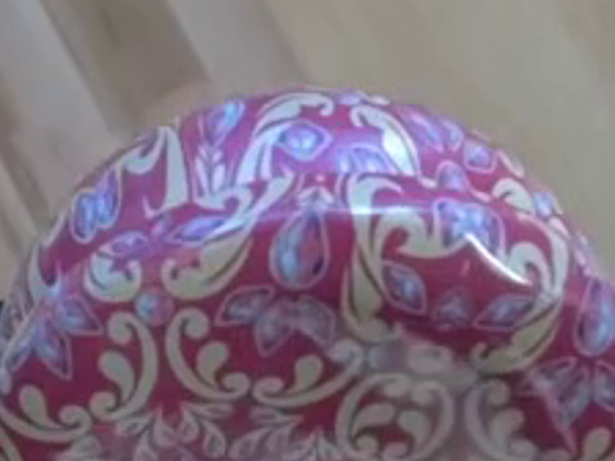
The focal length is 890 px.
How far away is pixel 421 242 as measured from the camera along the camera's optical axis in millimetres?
67

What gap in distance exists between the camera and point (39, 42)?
13.40 inches

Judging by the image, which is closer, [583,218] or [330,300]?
[330,300]

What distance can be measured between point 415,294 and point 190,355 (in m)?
0.018

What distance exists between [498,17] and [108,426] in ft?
0.443

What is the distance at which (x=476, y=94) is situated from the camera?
0.595 ft

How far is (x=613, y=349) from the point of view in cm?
7.2

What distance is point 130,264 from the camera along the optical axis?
67mm

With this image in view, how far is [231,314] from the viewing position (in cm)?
6.8

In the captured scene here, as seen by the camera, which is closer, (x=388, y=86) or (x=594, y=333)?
(x=594, y=333)

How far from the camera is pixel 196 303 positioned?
67mm

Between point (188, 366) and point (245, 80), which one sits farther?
point (245, 80)

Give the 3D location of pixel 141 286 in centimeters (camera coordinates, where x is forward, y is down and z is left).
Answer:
(6.7, 0.4, 1.3)

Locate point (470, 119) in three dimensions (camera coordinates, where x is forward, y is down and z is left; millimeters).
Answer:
(182, -22, -32)

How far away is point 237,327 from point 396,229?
0.046ft

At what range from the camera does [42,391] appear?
7.0cm

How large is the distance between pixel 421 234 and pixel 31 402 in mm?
33

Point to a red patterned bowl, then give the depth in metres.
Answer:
(328, 385), 0.070 metres
